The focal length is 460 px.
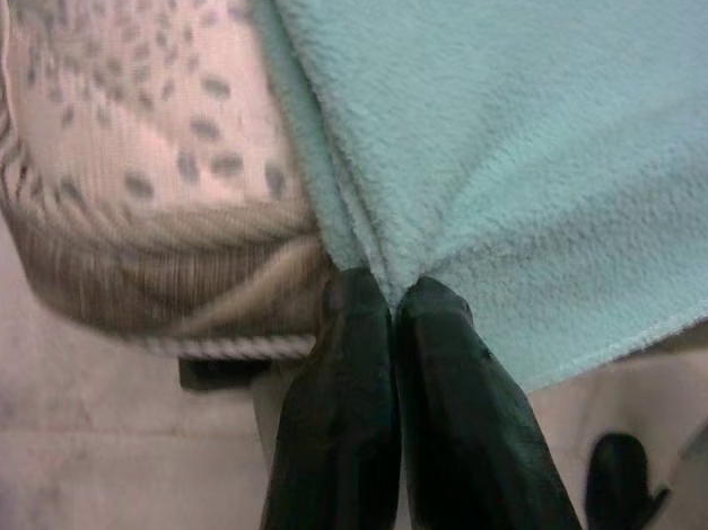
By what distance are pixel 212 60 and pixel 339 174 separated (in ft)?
0.125

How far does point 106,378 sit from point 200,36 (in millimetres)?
497

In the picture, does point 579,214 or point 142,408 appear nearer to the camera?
point 579,214

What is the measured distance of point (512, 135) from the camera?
0.103 metres

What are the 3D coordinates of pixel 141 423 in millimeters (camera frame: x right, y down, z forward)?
(-230, 172, 496)

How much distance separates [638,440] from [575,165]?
589 millimetres

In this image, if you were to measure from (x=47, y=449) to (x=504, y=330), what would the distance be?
0.551 metres

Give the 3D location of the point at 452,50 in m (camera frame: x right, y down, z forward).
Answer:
(0.021, -0.047, 0.099)

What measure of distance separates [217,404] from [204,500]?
0.100 meters

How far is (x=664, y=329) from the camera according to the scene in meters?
0.113

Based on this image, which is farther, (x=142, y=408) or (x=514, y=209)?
(x=142, y=408)

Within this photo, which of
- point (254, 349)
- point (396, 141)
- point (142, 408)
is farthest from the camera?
point (142, 408)

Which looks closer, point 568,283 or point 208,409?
point 568,283

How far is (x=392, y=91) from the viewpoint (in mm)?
93

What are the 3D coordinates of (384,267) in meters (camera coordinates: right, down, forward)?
(0.006, 0.000, 0.088)

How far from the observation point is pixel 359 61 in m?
0.092

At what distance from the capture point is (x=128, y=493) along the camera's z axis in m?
0.485

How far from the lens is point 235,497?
494mm

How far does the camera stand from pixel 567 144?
10.6 cm

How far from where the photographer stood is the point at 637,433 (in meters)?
0.556

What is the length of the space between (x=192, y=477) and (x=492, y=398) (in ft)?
1.695

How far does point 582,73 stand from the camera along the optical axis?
0.111 metres

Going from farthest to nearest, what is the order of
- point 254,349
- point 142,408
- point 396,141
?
1. point 142,408
2. point 254,349
3. point 396,141
